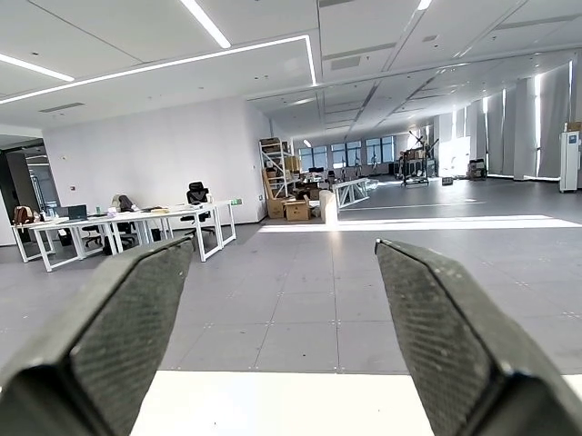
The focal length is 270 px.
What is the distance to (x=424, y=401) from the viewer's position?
75mm

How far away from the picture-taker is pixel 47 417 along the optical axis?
5.2cm

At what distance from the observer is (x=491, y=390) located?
5.6cm

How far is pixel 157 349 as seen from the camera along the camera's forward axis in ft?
0.258

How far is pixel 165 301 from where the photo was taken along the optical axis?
3.17 inches

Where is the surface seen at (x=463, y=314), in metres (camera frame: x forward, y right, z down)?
(0.060, 0.038, 0.018)

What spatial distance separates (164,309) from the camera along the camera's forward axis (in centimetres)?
8.0

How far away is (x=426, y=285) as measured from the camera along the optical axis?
0.229ft

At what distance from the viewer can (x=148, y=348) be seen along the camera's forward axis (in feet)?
0.243

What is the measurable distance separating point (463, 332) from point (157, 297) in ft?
0.248

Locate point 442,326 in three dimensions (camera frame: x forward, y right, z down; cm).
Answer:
(6.5, 3.6, 2.2)

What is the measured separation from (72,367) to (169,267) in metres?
0.032

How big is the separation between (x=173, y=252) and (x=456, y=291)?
0.243ft

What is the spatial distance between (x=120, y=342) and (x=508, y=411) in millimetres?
85

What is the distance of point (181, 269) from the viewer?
0.089m

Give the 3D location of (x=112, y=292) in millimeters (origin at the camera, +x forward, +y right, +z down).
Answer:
(60, -39, 13)
